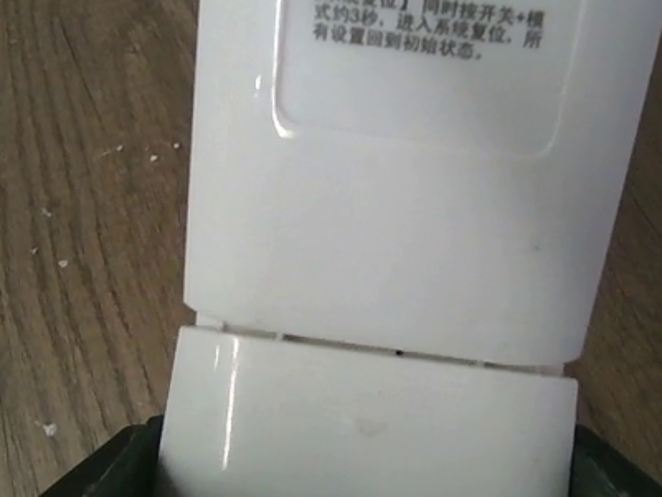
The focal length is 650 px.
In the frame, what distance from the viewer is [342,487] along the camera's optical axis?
0.08 m

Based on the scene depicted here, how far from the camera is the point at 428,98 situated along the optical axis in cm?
7.2

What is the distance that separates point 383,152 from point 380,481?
4.0cm

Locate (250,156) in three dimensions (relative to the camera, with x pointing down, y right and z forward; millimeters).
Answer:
(-11, -9, 76)

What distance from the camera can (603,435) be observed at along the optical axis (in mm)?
262

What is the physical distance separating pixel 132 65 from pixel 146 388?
160mm

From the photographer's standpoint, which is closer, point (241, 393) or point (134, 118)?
point (241, 393)

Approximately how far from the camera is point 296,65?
73 mm

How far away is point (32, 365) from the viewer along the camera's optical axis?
0.27m

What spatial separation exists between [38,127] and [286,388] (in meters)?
0.27

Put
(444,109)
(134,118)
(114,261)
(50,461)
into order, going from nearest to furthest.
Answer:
(444,109) → (50,461) → (114,261) → (134,118)

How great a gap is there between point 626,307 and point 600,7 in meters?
0.25

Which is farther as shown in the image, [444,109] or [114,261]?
[114,261]

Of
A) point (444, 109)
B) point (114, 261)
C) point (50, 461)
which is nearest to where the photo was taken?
point (444, 109)

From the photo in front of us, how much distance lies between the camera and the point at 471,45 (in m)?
0.07

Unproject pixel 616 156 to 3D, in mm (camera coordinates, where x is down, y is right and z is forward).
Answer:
(-11, 33, 73)

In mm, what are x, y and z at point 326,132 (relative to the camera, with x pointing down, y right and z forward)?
(-13, 0, 74)

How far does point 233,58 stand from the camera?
0.07 metres

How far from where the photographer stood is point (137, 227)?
0.29 m

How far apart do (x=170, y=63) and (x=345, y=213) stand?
276mm

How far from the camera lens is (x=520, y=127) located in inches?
2.81
